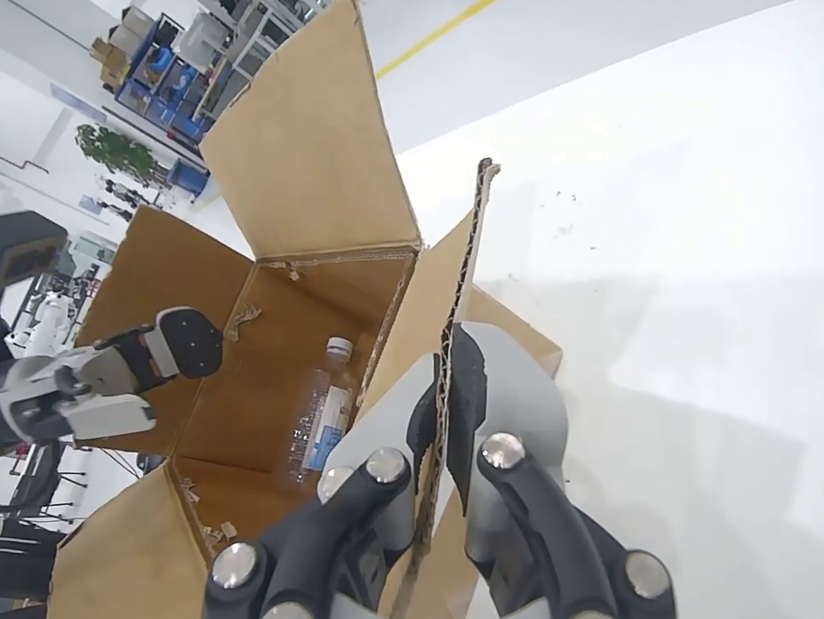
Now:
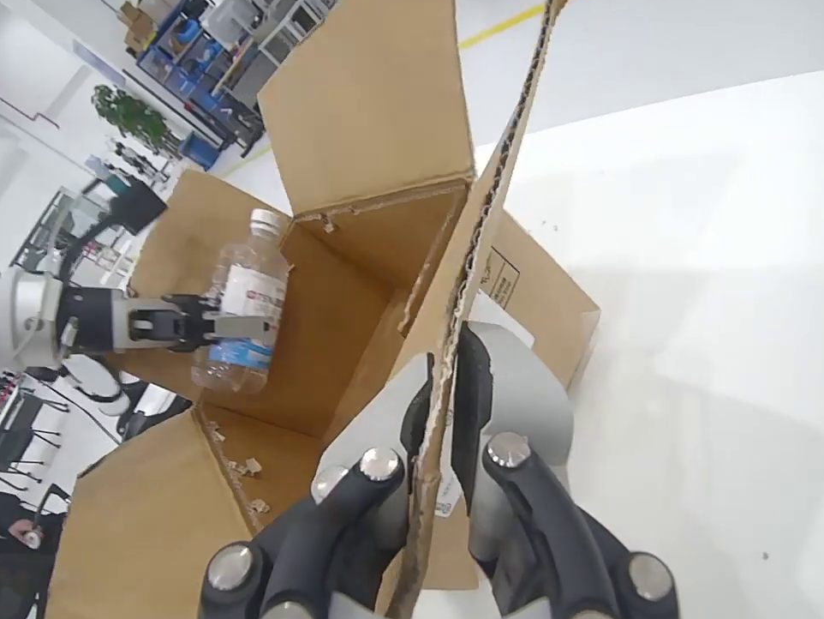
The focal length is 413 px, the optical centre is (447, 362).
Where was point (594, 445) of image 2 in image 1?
[657, 445]
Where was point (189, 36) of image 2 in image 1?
[163, 64]
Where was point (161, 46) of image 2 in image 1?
[137, 78]
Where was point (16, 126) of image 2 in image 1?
[7, 176]
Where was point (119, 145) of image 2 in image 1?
[109, 182]
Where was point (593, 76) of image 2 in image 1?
[576, 45]
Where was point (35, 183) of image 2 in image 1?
hidden
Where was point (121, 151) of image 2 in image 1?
[111, 188]
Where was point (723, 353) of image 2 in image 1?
[807, 317]
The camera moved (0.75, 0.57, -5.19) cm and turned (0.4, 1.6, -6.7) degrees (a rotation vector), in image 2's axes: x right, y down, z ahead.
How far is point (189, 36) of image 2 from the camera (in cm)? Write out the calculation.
Same point in image 1: (163, 64)
Lens distortion: too large to triangulate
Depth by eye ≈ 450.0 cm
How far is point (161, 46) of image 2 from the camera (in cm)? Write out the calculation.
Same point in image 1: (137, 78)
Lens distortion: too large to triangulate
Depth by eye ≈ 451.8 cm
